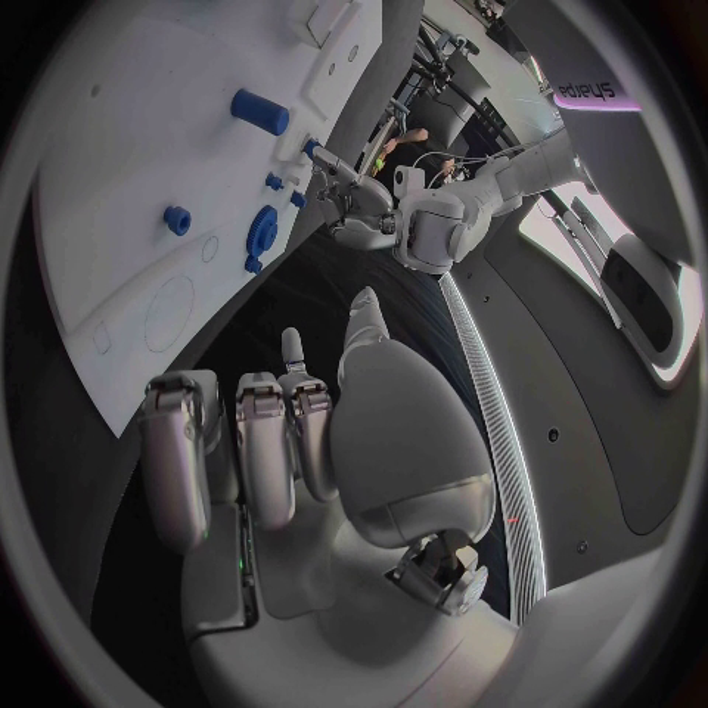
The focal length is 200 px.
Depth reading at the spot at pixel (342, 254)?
Maybe 147.1 cm.
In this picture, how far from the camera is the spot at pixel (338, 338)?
Depth: 96.3 cm.
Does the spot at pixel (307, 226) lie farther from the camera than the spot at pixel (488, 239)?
Nope
